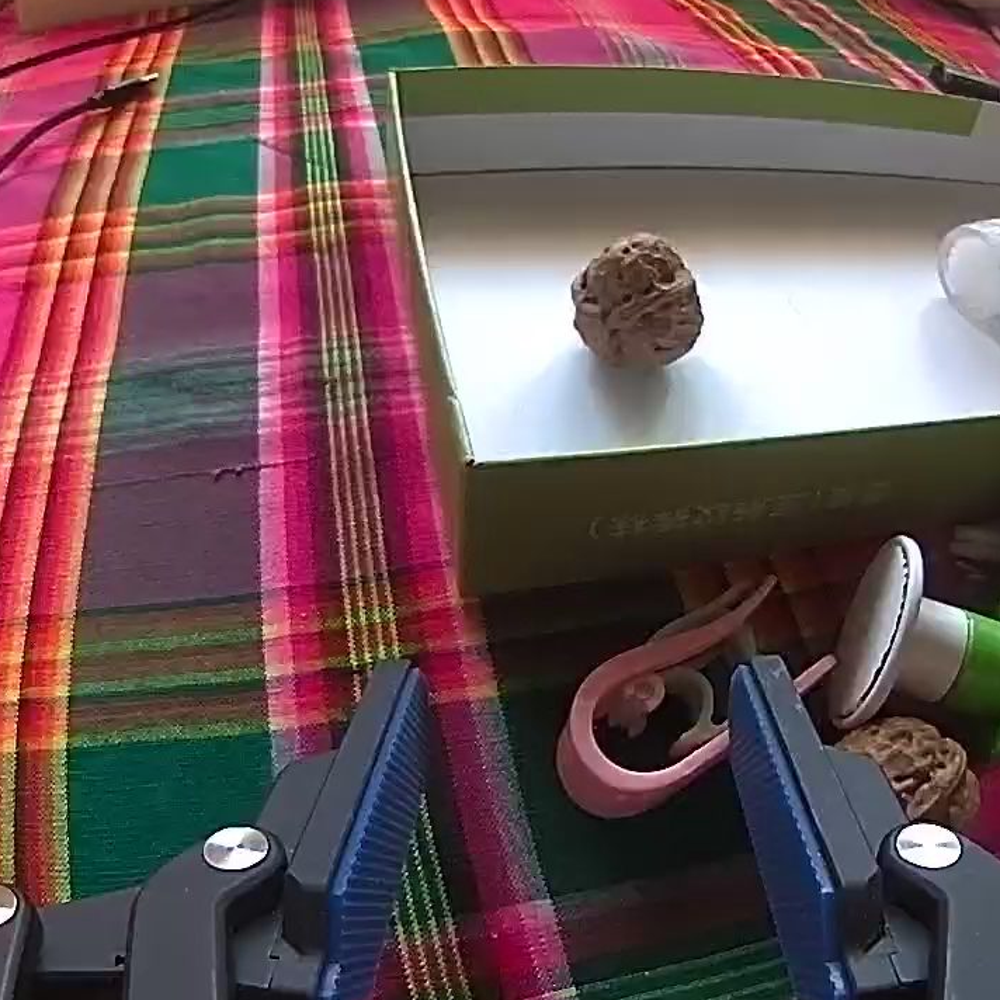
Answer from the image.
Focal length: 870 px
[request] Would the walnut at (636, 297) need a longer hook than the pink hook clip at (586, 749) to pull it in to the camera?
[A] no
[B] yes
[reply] [B]
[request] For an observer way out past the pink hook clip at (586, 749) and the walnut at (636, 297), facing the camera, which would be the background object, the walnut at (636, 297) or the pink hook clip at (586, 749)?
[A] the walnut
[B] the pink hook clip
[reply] [B]
